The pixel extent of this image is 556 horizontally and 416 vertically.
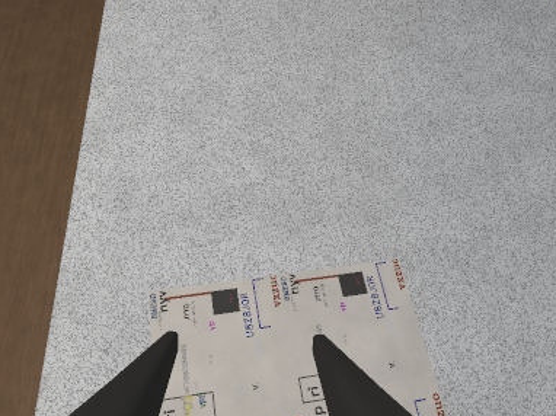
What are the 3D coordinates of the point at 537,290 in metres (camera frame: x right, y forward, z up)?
(0.306, 0.464, -0.098)

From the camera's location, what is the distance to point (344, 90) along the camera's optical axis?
54.7cm

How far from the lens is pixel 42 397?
33.7 cm

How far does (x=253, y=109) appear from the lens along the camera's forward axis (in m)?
0.512

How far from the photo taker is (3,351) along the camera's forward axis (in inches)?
41.86

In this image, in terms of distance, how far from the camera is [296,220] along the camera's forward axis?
454mm

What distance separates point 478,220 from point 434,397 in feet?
0.739

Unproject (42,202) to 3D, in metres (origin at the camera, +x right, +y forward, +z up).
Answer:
(-0.874, 1.272, 0.021)

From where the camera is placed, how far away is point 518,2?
2.211ft

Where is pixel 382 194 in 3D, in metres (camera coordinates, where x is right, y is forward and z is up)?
(0.132, 0.486, 0.018)

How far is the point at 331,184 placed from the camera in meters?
0.482

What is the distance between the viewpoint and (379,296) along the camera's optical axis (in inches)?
16.97

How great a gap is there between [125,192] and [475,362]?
0.446 meters

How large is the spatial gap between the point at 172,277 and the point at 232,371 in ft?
0.399

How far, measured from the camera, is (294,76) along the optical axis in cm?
54.5

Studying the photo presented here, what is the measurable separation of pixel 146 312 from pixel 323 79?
0.404 metres
